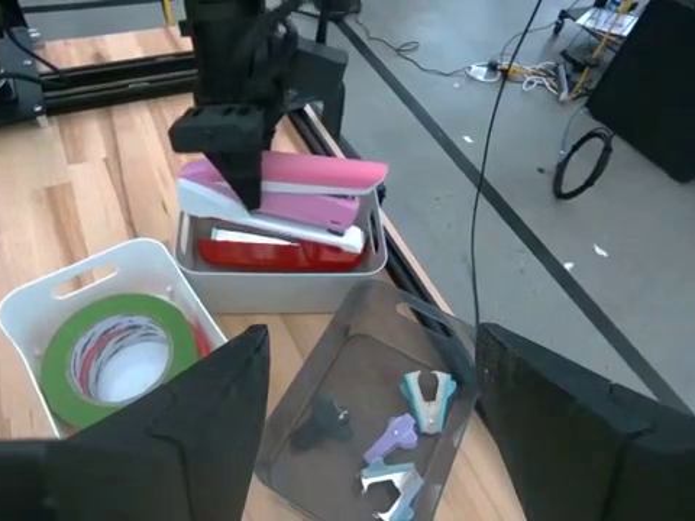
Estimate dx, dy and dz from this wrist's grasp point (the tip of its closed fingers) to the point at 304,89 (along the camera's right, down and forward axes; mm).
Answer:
(-40, -150, 247)

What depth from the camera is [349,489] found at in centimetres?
38.7

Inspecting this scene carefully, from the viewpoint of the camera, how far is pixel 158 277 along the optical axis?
0.439 metres

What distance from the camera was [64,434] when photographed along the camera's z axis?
33.8 cm

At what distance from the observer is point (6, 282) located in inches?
17.97

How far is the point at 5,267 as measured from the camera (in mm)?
467

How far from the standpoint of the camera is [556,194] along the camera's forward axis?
1923 mm

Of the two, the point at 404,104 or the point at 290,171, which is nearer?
the point at 290,171

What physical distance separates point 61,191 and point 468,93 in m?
2.152

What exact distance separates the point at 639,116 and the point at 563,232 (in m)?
0.789

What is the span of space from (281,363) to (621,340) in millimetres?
1479

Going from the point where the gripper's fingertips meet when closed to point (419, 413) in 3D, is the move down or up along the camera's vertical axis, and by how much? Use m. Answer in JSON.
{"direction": "down", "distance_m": 0.119}

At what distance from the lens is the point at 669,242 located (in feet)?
6.140

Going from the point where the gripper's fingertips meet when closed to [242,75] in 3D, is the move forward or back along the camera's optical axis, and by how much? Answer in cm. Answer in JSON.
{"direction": "forward", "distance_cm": 22.2}

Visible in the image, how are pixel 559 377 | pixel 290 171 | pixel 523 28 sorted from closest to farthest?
pixel 559 377, pixel 290 171, pixel 523 28

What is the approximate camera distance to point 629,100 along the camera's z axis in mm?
2143

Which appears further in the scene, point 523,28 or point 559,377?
point 523,28

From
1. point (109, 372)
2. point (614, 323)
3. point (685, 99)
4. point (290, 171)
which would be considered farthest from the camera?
point (685, 99)

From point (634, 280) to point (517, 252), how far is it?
436mm

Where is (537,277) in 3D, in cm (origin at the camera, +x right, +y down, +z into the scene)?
(67.3, 6.0, 167.5)

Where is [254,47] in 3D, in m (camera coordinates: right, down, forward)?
(-0.065, -0.149, 0.324)

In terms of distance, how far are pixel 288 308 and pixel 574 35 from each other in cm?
289.1

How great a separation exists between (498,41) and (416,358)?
2.703 m

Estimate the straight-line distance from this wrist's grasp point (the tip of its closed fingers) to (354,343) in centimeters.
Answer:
36.7

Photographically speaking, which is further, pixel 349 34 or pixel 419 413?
pixel 349 34

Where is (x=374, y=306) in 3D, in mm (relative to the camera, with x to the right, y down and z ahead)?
(25, 44, 450)

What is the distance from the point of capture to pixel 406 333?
0.458 m
